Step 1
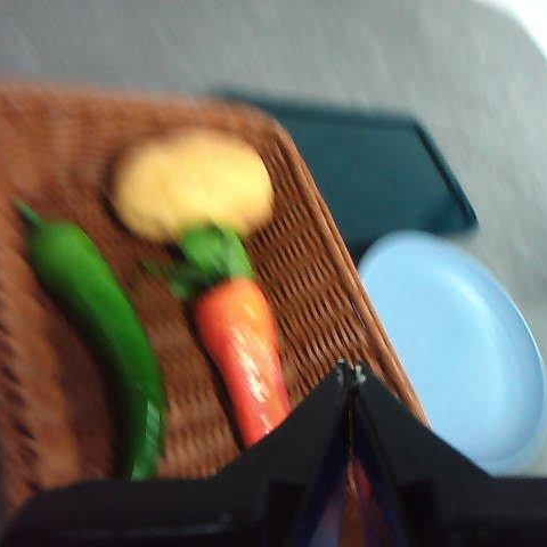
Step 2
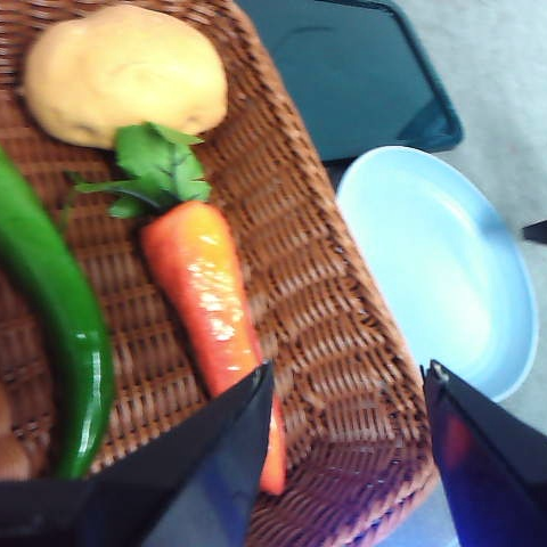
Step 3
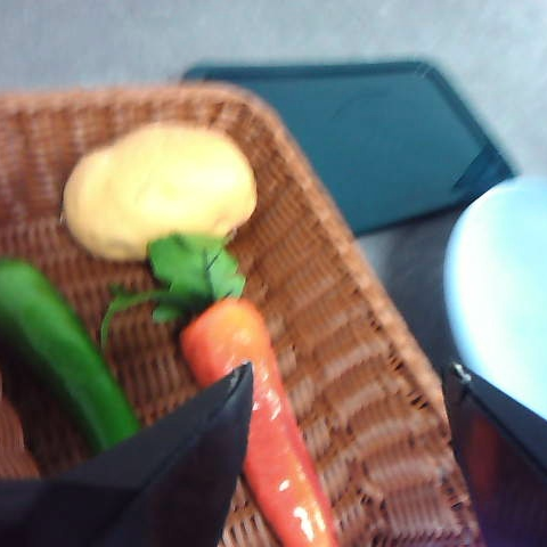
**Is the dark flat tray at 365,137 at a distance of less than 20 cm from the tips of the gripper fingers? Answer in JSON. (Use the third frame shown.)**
{"value": false}

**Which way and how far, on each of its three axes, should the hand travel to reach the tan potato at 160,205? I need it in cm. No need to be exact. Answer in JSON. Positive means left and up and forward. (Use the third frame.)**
{"left_cm": 9, "up_cm": 2, "forward_cm": 13}

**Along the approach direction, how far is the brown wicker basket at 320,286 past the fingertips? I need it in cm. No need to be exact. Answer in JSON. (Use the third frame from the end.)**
{"value_cm": 19}

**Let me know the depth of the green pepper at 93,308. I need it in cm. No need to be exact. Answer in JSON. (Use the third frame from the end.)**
{"value_cm": 25}

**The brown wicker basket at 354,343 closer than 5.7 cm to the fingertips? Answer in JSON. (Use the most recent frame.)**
{"value": false}

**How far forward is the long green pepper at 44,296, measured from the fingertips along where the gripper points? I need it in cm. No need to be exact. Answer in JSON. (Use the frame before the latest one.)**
{"value_cm": 7}

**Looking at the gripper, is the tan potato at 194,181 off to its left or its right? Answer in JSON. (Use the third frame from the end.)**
{"value": "left"}

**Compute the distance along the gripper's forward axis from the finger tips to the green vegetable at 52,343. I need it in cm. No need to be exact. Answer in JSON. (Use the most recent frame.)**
{"value_cm": 8}

